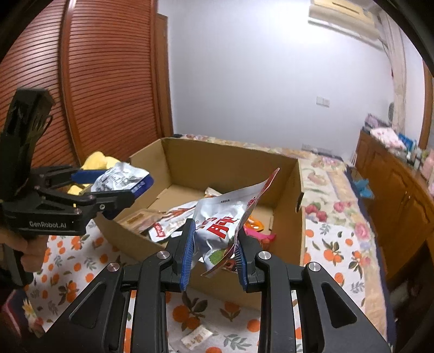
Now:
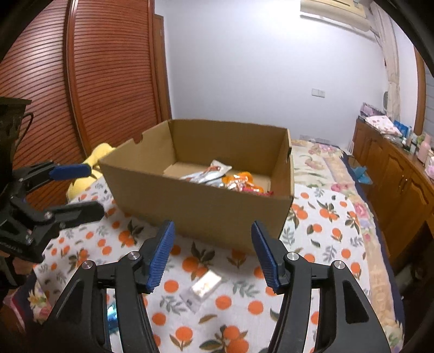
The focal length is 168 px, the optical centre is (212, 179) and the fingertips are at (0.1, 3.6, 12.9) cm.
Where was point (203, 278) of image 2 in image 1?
[194, 331]
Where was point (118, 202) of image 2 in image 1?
[105, 232]
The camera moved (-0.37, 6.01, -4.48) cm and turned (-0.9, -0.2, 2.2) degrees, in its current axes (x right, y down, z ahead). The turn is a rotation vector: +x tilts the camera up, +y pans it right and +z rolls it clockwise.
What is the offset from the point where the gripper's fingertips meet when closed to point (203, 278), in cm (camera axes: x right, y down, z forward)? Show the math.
Match in image 1: (194, 331)
Lens distortion: too large to triangulate
Depth ≈ 18.9 cm
Right of the camera ≈ -1.1 cm
Down from the camera ≈ 12.7 cm
Offset = (right, down, depth) − fingertips = (-1.1, 12.7, 18.9) − (0.1, 3.6, 12.9) = (-1.2, 9.1, 6.0) cm
Between the fingers? no
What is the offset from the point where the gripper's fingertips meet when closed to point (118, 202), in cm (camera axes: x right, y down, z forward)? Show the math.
Match in image 1: (105, 232)
Lens distortion: too large to triangulate
Depth ≈ 29.6 cm
Right of the camera ≈ -18.9 cm
Down from the camera ≈ 4.5 cm
Offset = (right, down, depth) − fingertips = (-18.9, 4.5, 29.6) − (0.1, 3.6, 12.9) = (-19.0, 0.9, 16.7) cm
Between the fingers? no
